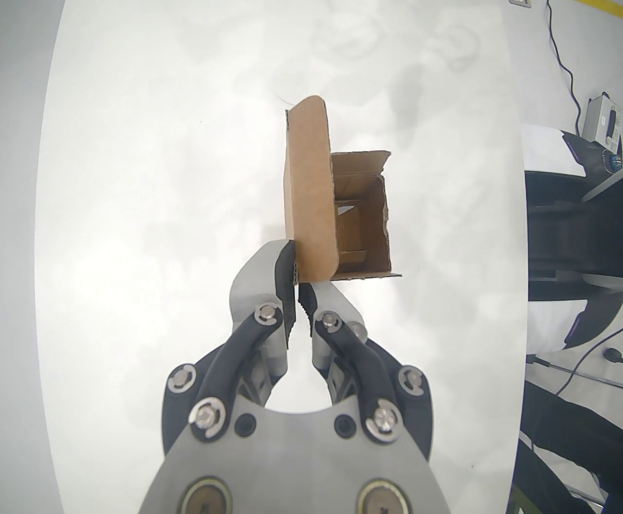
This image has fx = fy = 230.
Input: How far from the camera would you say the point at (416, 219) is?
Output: 27.2 cm.
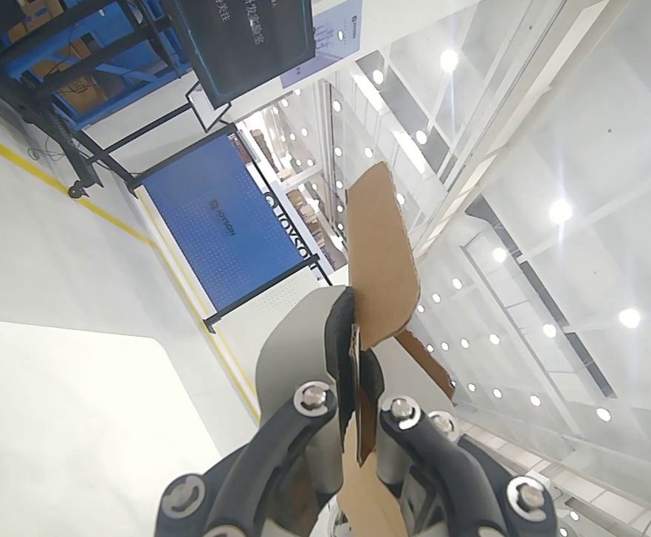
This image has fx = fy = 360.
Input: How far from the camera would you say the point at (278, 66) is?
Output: 230.4 cm.
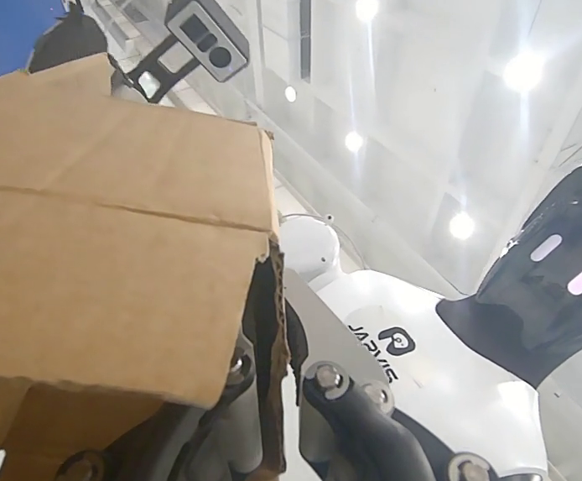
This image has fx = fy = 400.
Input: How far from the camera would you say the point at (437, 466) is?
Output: 7.1 cm.
